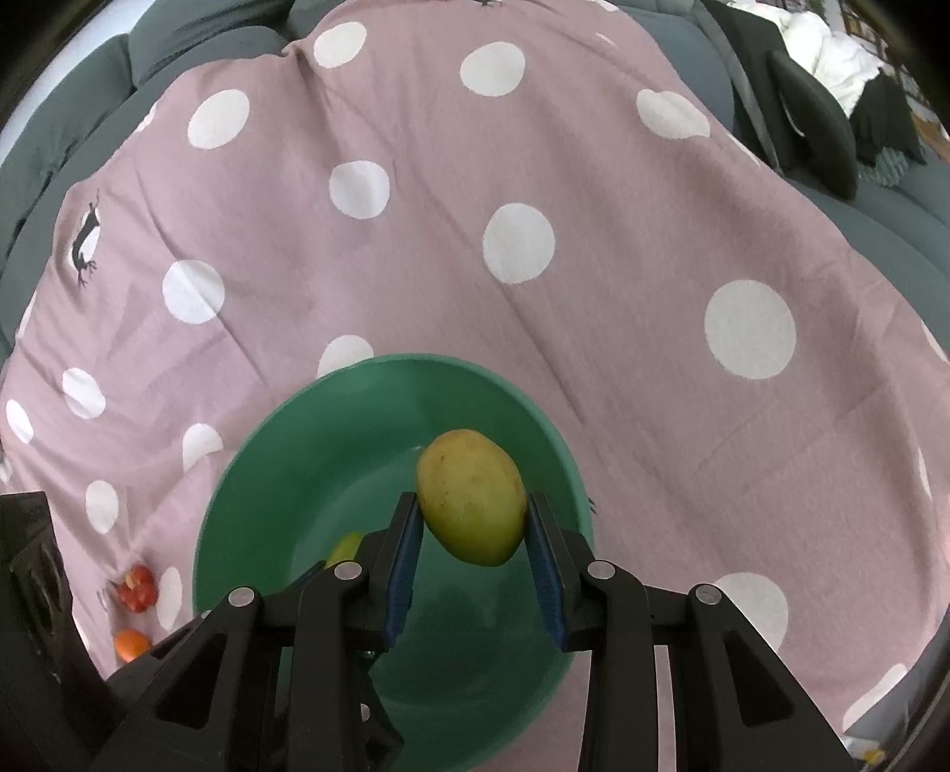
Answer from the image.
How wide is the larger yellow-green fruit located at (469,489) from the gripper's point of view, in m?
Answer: ~0.032 m
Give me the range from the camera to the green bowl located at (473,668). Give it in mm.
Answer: ~155 mm
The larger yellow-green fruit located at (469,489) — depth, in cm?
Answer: ~10.4 cm
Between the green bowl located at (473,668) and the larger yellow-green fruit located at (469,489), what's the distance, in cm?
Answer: ~12.4 cm
